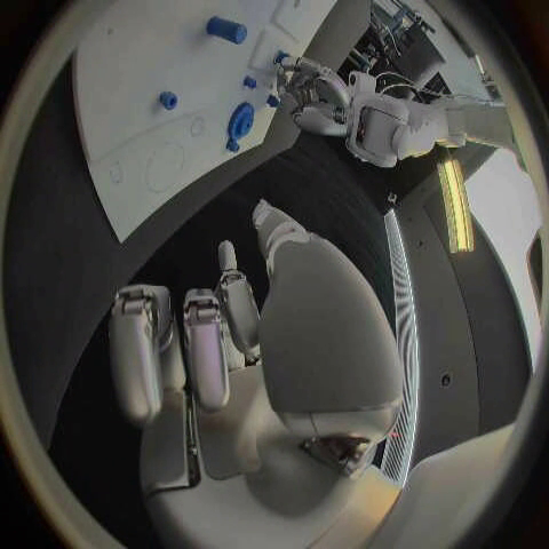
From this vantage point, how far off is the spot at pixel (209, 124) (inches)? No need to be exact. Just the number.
7
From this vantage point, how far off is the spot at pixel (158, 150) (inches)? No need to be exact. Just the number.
5
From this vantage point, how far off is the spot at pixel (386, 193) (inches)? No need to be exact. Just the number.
82
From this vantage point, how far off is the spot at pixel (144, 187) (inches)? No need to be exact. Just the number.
6
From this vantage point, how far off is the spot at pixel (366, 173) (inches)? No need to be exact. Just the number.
79
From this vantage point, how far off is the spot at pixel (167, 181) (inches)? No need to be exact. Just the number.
7
